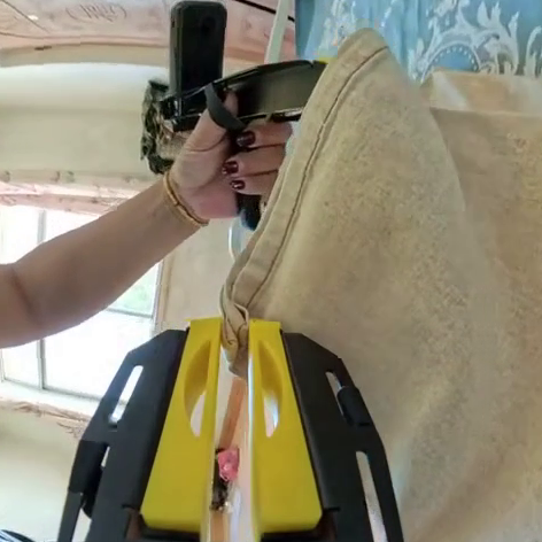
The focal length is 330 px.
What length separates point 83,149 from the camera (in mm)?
2363

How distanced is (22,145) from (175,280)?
6.209 feet

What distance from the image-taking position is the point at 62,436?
2.714m

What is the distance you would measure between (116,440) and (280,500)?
0.041 metres

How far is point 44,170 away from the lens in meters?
2.322

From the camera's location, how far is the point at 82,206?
241.8 cm

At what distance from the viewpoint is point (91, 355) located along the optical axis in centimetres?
293.7

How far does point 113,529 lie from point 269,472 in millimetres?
36

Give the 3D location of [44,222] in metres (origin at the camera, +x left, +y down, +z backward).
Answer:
(2.067, -0.532, -2.554)

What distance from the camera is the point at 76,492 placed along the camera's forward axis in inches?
2.04

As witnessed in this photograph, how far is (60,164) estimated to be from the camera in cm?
235.0

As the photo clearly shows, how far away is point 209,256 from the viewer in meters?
2.739

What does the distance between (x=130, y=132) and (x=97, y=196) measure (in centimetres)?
59.4

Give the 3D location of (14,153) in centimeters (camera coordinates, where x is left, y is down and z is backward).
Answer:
(221.4, -116.3, -225.7)

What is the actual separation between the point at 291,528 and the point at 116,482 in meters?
0.039

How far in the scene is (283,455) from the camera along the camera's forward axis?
6.7cm

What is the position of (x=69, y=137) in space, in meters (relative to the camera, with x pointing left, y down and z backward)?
(1.642, -1.202, -2.325)
